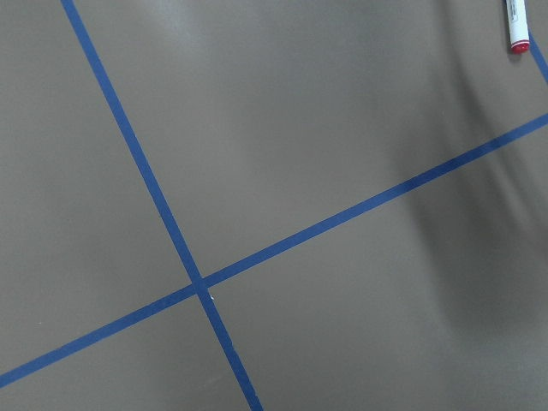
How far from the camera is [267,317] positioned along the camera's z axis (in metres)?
0.366

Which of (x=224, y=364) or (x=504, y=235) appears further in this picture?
(x=504, y=235)

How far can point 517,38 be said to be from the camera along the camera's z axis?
386 mm

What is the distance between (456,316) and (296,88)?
265 mm

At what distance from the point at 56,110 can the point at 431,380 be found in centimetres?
42.8

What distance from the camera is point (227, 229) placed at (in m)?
0.367

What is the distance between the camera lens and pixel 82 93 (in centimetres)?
36.4

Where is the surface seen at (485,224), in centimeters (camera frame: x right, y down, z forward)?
(20.5, 1.7, 38.5)

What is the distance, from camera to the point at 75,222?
14.10 inches

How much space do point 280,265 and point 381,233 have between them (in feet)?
0.331

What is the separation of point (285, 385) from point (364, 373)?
74 mm

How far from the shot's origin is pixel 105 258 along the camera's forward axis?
0.358 meters

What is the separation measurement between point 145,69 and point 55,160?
116 millimetres

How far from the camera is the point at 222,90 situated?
1.226 ft

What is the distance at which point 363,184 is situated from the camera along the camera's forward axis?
37.9 centimetres

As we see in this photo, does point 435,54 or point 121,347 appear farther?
point 435,54

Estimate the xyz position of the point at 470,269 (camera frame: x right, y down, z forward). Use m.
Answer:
(0.189, 0.060, 0.382)

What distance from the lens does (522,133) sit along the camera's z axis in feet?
1.288

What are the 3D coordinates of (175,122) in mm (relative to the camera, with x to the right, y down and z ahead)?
(-92, -79, 369)

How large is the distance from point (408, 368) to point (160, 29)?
395mm
